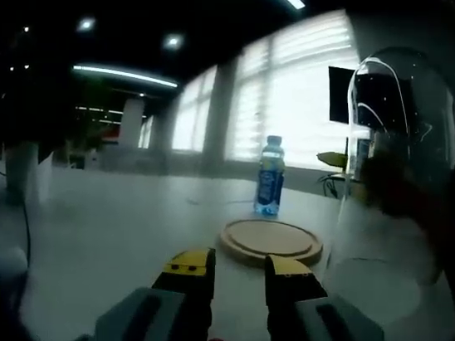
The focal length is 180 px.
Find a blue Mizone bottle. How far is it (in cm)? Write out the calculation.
Location: (269, 176)
Edge pixels: (257, 174), (283, 177)
Apparent size = sqrt((283 - 257)**2 + (177 - 174)**2) = 26 px
True size ~ 6.8 cm
Distance = focal length * true size / apparent size = 180 * 6.8 / 26 = 47.1 cm
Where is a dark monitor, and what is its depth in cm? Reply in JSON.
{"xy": [342, 95], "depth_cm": 86.9}
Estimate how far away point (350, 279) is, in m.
0.168
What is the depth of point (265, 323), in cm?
10.7
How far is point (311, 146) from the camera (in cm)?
149.9
